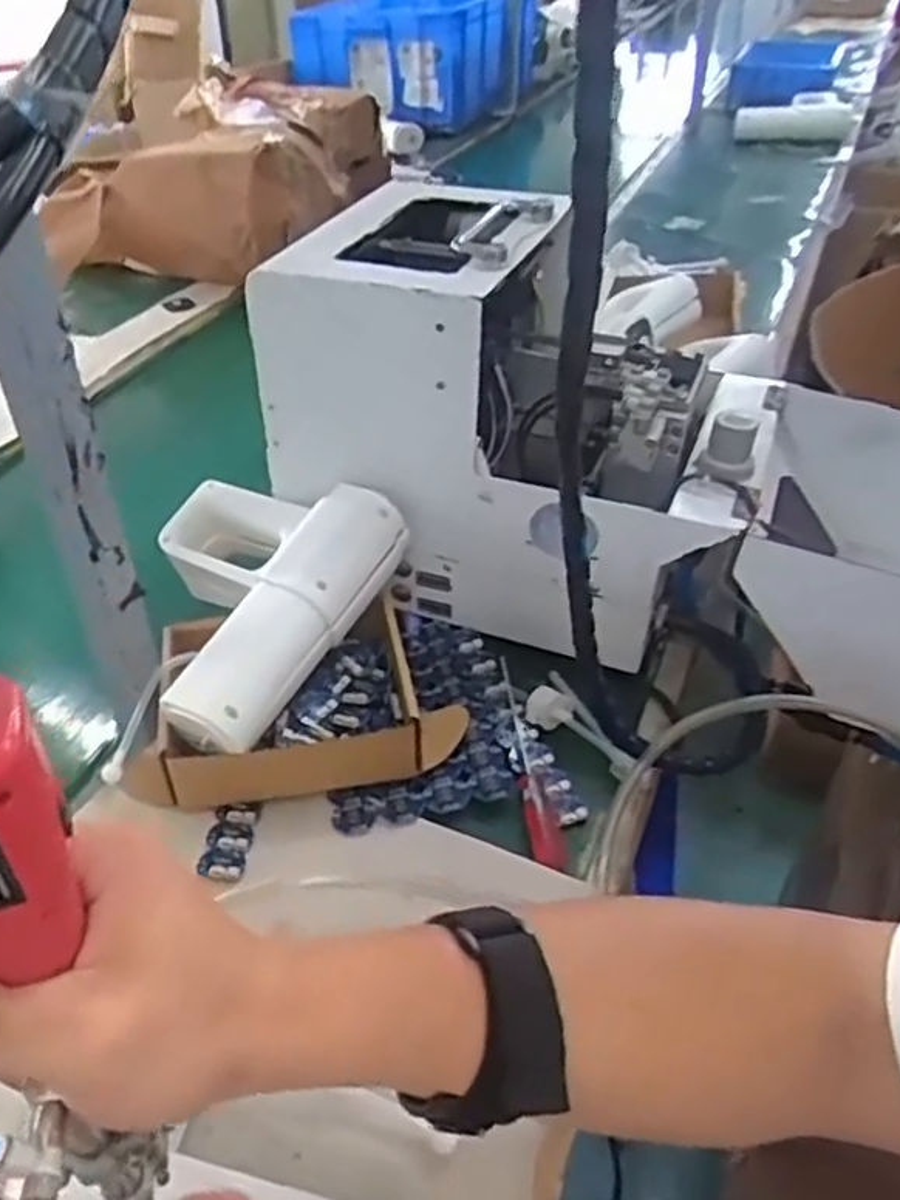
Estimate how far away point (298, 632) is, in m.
0.597
